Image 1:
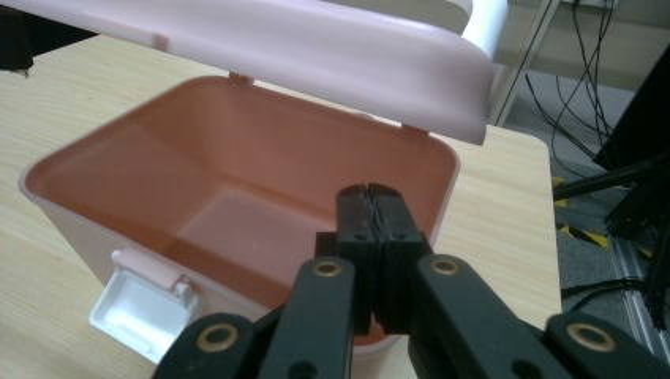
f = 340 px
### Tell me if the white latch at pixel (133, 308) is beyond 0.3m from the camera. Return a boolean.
False

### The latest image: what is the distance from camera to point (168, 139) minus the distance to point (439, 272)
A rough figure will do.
Approx. 0.20m

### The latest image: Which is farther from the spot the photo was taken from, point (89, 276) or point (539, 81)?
Point (539, 81)

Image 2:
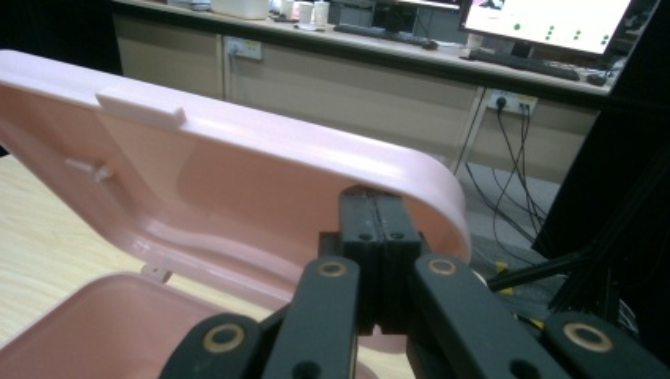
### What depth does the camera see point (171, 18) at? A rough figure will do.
Approx. 1.20m

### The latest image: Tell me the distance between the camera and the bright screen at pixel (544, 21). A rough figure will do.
Approx. 1.36m

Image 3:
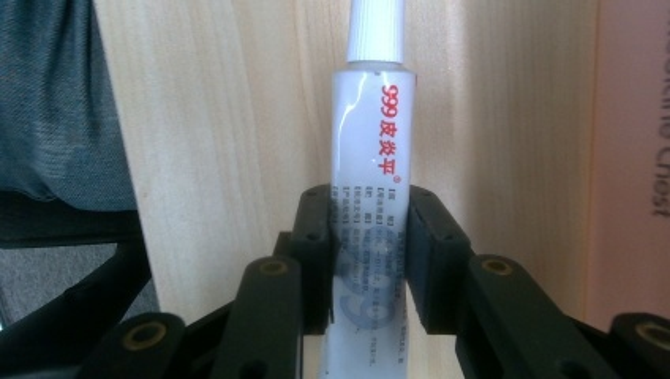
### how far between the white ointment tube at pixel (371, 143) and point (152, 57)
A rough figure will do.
Approx. 0.10m

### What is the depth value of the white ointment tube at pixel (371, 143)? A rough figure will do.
Approx. 0.08m

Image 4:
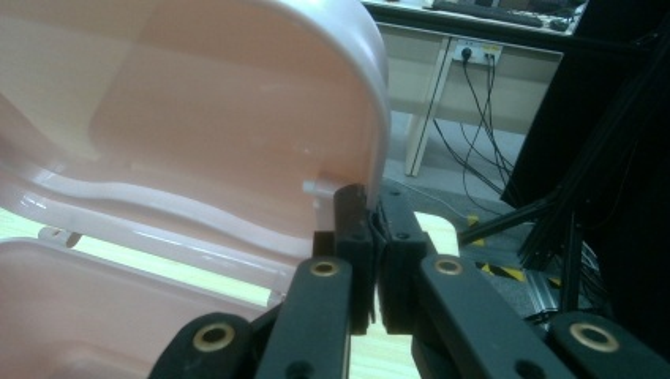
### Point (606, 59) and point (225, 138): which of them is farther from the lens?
Point (606, 59)

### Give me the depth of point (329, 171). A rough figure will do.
Approx. 0.16m

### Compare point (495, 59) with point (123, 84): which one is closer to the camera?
Point (123, 84)

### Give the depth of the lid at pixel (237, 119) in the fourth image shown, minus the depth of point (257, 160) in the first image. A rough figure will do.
-0.16m

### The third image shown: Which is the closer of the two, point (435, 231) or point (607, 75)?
Point (435, 231)

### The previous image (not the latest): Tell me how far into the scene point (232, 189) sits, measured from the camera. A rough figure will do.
Approx. 0.13m

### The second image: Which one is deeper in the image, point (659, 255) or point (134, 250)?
Point (659, 255)

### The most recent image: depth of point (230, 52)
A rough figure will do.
Approx. 0.14m

